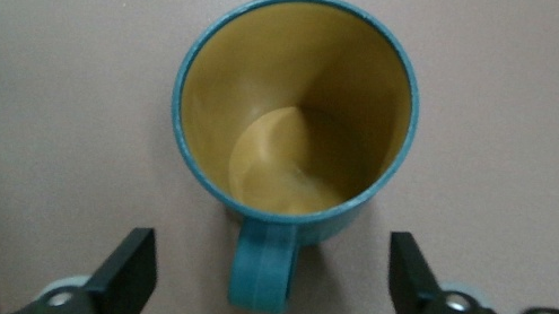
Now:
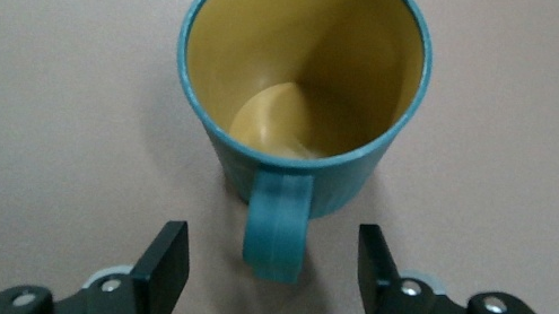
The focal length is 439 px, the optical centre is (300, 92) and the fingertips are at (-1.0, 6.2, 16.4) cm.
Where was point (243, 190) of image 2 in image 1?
[238, 217]
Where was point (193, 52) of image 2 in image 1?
[189, 96]
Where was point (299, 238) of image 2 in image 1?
[281, 284]
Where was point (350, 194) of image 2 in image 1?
[344, 224]
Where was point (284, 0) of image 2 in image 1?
[281, 38]
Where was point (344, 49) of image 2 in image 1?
[340, 82]
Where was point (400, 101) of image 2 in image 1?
[392, 141]
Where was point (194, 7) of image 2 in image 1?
[192, 53]
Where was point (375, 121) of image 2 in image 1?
[373, 152]
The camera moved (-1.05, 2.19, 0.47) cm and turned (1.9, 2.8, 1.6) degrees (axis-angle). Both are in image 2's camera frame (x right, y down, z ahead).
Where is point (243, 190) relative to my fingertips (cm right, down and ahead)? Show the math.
In image 1: (238, 217)
Lens distortion: small
Corrected for the turn = (238, 217) rotated by (-1.9, -2.8, -1.6) degrees = (219, 236)
Shift in y = 236 - 190 = 46 px
Pixels from centre = 236 - 92 = 144 px
Depth = (focal length × move down - pixels from centre × move ahead) / shift = (439 × 2.19 - 144 × 0.47) / 46 = (961.41 - 67.68) / 46 = 893.73 / 46 = 19.4 cm
Right of the camera = (x - centre x) × depth / focal length = (243 - 300) × 19.4 / 439 = -2.5 cm
Down from the camera = (y - centre y) × depth / focal length = (190 - 92) × 19.4 / 439 = 4.3 cm
From the fingertips = (right, down, depth) - fingertips = (-2.5, 4.3, 19.4) - (-1.0, 6.2, 16.4) = (-1.5, -1.9, 3.0) cm
Between the fingers? no
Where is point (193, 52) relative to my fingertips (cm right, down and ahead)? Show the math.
In image 1: (189, 96)
Lens distortion: small
Corrected for the turn = (189, 96) rotated by (-1.9, -2.8, -1.6) degrees = (166, 114)
Shift in y = 114 - 52 = 62 px
Pixels from centre = 114 - 92 = 22 px
Depth = (focal length × move down - pixels from centre × move ahead) / shift = (439 × 2.19 - 22 × 0.47) / 62 = (961.41 - 10.34) / 62 = 951.07 / 62 = 15.3 cm
Right of the camera = (x - centre x) × depth / focal length = (193 - 300) × 15.3 / 439 = -3.7 cm
Down from the camera = (y - centre y) × depth / focal length = (52 - 92) × 15.3 / 439 = -1.4 cm
From the fingertips = (right, down, depth) - fingertips = (-3.7, -1.4, 15.3) - (-1.0, 6.2, 16.4) = (-2.7, -7.6, -1.1) cm
Between the fingers? no
